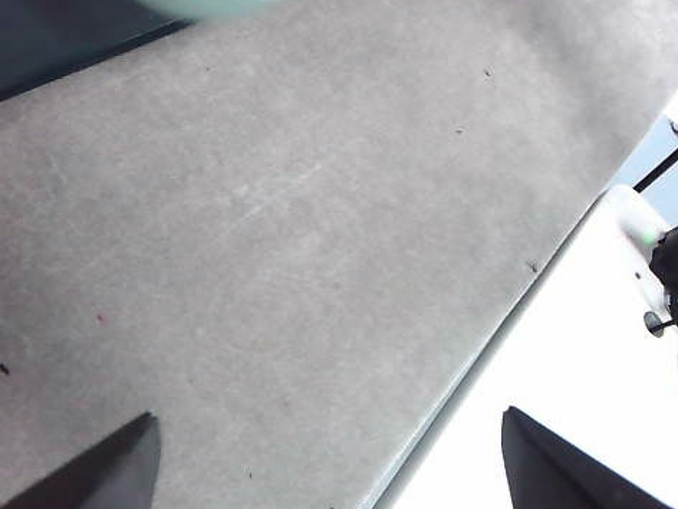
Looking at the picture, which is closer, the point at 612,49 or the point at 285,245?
the point at 285,245

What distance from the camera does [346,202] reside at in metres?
0.38

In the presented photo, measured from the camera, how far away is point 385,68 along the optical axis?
449mm

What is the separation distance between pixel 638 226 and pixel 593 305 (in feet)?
0.33

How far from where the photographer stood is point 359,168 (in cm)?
40.0

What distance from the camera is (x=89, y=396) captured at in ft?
0.90

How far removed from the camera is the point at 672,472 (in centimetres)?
41.8

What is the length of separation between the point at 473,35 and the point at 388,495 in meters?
0.36

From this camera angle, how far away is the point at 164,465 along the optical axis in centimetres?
27.6

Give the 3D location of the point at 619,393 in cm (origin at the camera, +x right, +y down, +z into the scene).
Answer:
(18.1, 9.0, 42.3)

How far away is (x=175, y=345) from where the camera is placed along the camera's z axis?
300 mm

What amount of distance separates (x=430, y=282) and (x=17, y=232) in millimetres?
222

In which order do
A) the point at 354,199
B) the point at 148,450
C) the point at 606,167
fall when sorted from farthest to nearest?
the point at 606,167, the point at 354,199, the point at 148,450

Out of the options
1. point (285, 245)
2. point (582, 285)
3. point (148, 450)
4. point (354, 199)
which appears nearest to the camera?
point (148, 450)

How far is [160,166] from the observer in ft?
1.10

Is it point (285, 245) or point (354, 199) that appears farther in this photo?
point (354, 199)

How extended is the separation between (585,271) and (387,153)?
0.541ft

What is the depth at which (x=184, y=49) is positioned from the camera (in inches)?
14.68

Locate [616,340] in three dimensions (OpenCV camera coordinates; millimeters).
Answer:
(187, 58, 442)

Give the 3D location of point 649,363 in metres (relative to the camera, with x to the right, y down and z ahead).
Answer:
(0.212, 0.074, 0.448)

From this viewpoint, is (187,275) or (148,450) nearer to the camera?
(148,450)

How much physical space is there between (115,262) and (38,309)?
0.04 m

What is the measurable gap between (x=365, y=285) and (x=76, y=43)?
196mm
